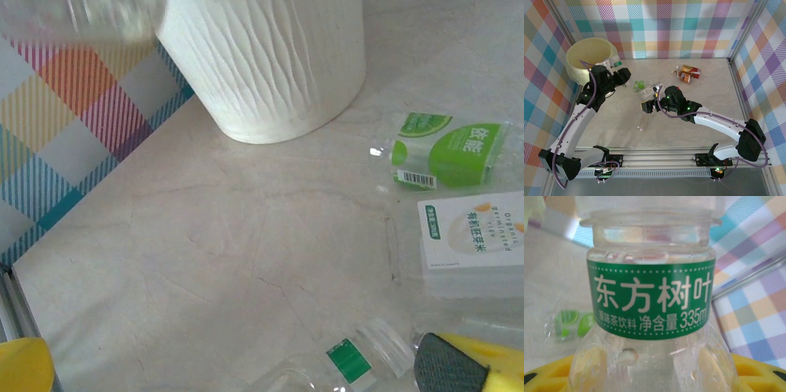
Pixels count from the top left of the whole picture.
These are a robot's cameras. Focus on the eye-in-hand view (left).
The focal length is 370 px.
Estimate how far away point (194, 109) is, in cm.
59.7
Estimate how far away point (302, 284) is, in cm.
34.8
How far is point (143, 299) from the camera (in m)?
0.415
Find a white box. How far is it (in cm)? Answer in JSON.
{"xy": [476, 234], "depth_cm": 25.9}
